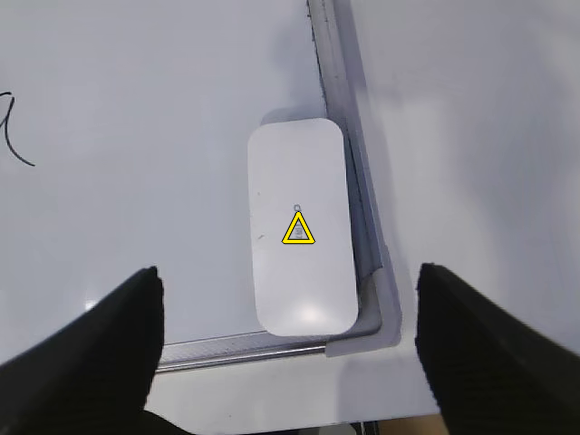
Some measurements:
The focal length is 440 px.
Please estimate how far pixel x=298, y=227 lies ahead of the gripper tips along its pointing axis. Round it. 5 inches
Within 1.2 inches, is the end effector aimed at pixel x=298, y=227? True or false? false
